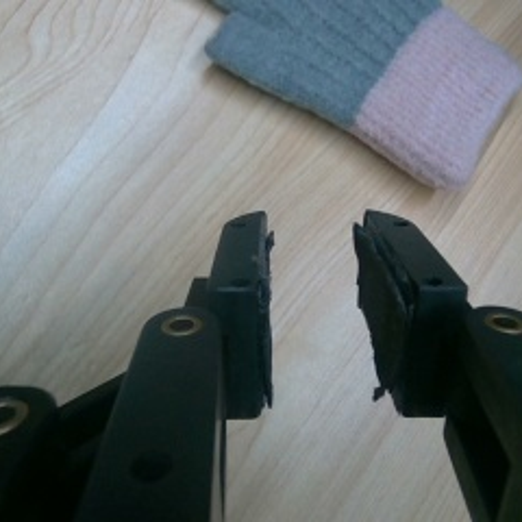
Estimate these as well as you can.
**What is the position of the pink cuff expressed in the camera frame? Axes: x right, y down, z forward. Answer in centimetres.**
[7.4, -7.9, 20.7]

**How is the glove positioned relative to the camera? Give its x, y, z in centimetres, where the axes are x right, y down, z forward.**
[4.4, -8.4, 20.3]

